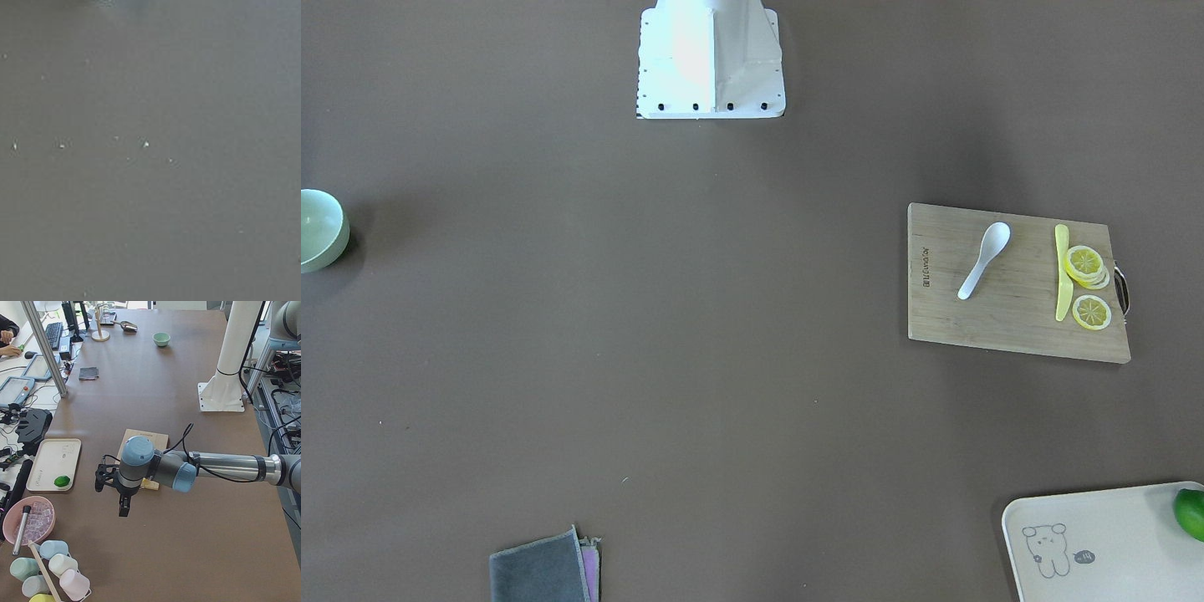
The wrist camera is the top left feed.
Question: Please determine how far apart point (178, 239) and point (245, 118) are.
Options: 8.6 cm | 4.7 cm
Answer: 8.6 cm

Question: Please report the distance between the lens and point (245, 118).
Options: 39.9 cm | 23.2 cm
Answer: 39.9 cm

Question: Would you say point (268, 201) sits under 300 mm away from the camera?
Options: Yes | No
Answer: No

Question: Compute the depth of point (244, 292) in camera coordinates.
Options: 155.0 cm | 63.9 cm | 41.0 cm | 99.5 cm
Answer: 41.0 cm

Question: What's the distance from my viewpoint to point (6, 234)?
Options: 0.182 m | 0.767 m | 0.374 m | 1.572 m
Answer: 0.374 m

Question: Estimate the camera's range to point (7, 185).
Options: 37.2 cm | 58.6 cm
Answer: 37.2 cm

